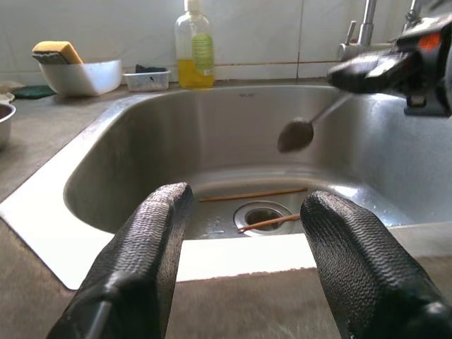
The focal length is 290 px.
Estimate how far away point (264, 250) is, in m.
0.135
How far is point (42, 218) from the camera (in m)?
0.166
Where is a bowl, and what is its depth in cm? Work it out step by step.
Location: (90, 79)
Edges: (80, 64), (81, 95)
Apparent size = sqrt((81 - 80)**2 + (95 - 64)**2) = 31 px
Physical size ~ 5.2 cm
Depth = focal length * physical size / apparent size = 290 * 5.2 / 31 = 48.6 cm
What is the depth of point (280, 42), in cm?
58.4
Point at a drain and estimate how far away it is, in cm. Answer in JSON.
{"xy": [255, 212], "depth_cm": 53.4}
